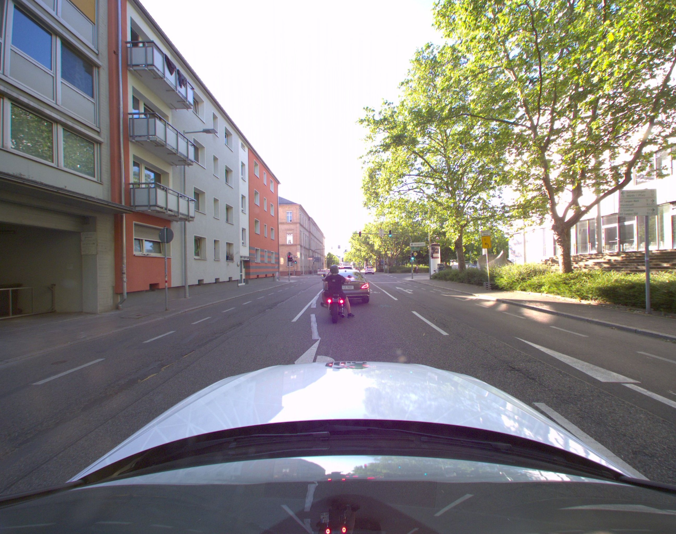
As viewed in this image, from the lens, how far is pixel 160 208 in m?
10.3

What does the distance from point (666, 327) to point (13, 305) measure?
58.6ft

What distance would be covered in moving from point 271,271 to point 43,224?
21043 millimetres

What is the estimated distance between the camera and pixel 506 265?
1709 centimetres

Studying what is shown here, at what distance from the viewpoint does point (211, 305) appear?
38.2ft

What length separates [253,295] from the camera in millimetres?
15089

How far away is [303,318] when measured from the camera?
7.71m

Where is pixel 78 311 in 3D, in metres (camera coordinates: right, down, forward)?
(-9.47, 1.62, 9.07)

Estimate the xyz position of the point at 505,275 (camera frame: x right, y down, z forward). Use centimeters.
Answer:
(899, 54, 1401)

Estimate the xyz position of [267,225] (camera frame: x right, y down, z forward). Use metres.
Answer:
(-8.16, -4.30, 27.61)

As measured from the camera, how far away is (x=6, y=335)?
6068 mm

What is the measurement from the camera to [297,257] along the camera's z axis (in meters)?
48.6

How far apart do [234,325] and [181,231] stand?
8.65 metres

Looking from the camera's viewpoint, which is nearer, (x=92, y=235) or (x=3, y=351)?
(x=3, y=351)

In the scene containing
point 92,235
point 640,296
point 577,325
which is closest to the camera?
point 577,325

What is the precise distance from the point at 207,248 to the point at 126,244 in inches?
223

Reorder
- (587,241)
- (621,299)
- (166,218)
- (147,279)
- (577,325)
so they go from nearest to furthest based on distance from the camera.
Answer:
(577,325) → (621,299) → (147,279) → (166,218) → (587,241)

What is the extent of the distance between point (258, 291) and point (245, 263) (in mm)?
5720

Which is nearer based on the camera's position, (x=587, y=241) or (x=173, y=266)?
(x=173, y=266)

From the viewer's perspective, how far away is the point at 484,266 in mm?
17536

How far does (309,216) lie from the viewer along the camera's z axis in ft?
195

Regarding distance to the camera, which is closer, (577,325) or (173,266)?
(577,325)

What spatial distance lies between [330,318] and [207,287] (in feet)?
39.7
